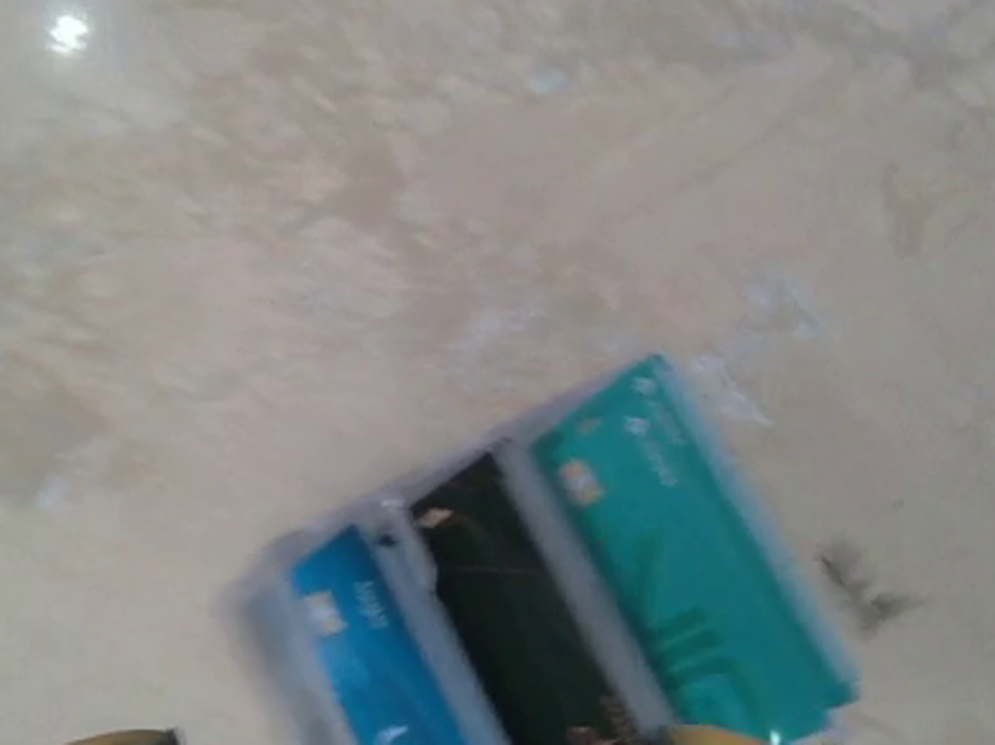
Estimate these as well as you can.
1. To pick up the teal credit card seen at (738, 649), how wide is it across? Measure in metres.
About 0.038 metres across.
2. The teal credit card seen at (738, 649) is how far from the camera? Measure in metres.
Depth: 0.232 metres.
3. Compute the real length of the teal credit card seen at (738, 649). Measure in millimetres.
It comes to about 91 millimetres.
